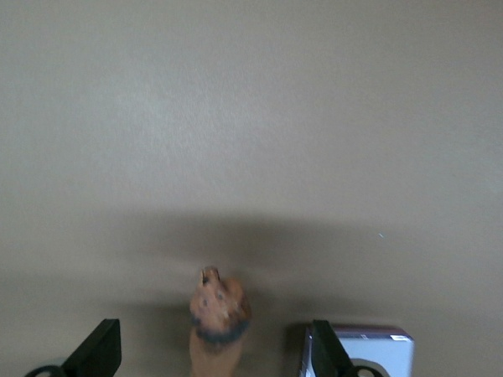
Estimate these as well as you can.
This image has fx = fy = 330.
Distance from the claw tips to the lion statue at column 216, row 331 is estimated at 0.2 centimeters.
